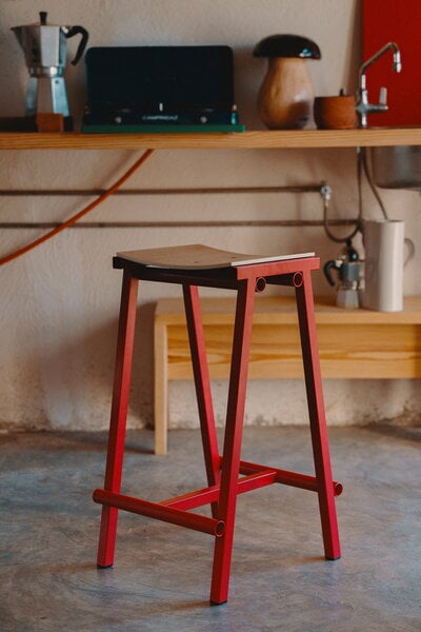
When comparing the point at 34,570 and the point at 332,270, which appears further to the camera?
the point at 332,270

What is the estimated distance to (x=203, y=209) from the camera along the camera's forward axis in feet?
12.0

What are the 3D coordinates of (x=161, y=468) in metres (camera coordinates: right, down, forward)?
(-0.16, 0.51, 3.31)

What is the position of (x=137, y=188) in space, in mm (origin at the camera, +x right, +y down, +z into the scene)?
(-269, -470, 3658)

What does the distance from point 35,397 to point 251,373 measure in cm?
84

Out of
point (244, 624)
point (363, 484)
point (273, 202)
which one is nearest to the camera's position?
point (244, 624)

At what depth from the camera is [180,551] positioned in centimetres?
261

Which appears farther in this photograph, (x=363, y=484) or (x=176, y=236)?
(x=176, y=236)

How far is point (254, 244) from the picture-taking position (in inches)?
145

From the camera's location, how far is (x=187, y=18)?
353cm

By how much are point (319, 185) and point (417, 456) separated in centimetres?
104

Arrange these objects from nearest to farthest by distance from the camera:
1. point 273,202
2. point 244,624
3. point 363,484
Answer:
point 244,624 → point 363,484 → point 273,202

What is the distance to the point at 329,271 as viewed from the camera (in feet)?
11.8

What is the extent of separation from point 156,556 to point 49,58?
1689 millimetres

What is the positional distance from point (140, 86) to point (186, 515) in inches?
64.6

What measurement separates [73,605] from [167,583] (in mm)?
245

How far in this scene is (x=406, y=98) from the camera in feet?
11.4

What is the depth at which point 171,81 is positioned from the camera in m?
3.35

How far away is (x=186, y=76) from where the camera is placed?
335 cm

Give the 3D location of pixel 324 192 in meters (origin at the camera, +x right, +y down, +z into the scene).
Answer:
(0.42, -0.45, 3.62)

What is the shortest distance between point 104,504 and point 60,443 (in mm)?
1185

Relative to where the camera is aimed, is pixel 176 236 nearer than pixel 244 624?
No

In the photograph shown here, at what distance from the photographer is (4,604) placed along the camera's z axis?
7.50 ft
